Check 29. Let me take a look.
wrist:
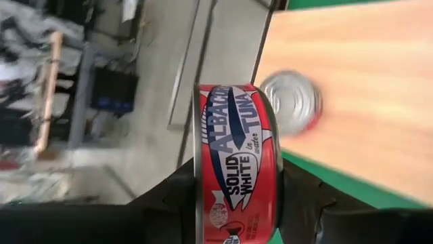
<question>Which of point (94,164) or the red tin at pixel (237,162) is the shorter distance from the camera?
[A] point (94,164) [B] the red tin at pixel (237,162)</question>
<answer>B</answer>
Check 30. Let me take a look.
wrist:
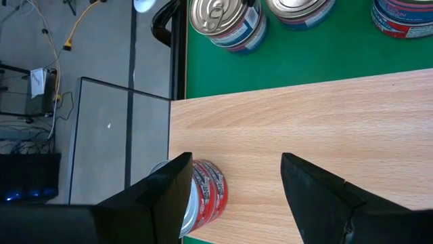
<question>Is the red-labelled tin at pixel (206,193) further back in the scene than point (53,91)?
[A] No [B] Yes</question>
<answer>A</answer>
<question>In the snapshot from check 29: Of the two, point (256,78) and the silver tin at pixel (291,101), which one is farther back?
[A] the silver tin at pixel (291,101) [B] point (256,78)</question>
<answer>B</answer>
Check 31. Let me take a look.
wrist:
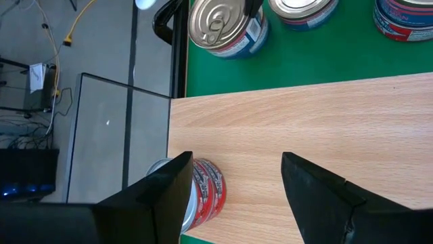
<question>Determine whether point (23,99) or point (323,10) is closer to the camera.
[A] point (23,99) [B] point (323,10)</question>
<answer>B</answer>
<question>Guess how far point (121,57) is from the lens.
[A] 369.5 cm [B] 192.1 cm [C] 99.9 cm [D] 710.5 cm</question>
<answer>B</answer>
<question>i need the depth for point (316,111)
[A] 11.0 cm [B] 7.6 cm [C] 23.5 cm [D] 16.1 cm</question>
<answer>C</answer>
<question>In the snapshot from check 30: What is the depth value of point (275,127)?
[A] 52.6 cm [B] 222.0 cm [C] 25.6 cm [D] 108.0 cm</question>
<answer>C</answer>
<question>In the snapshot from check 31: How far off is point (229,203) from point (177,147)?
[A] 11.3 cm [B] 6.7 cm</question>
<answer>A</answer>
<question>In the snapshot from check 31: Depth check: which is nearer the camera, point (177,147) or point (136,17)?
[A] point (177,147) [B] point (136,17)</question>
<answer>A</answer>
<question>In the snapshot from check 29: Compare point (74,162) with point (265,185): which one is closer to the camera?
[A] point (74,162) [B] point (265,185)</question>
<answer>B</answer>
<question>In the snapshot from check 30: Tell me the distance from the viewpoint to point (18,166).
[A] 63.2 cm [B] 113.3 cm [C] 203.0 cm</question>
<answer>C</answer>
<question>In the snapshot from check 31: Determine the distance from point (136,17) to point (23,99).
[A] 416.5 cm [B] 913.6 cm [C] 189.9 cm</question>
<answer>C</answer>
